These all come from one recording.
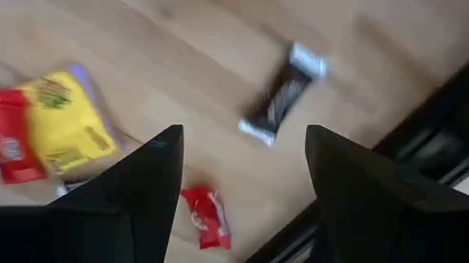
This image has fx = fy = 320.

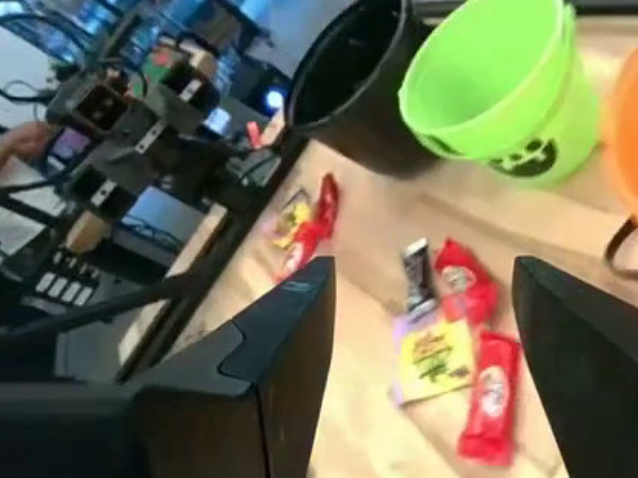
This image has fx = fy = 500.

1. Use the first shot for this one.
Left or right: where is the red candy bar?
left
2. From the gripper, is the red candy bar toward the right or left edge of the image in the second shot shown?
right
